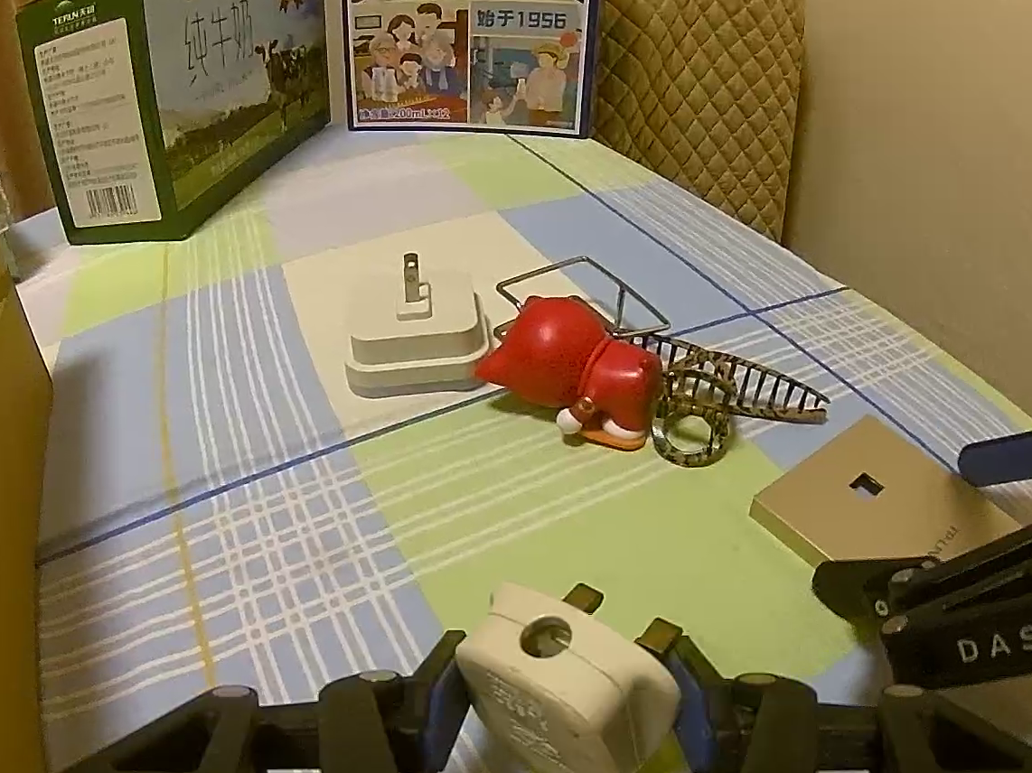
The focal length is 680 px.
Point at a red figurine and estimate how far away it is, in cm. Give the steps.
Position in the image: (560, 356)
Edges: (511, 326), (650, 418)
Apparent size = √((650 − 511)² + (418 − 326)²) = 167 px
Real size ≈ 6.5 cm
Distance from the camera = focal length × real size / apparent size = 680 × 6.5 / 167 = 26.5 cm
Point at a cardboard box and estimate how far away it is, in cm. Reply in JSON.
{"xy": [173, 74], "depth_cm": 32.2}
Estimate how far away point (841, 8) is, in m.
0.699
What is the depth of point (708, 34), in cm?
64.7
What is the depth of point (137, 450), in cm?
25.1
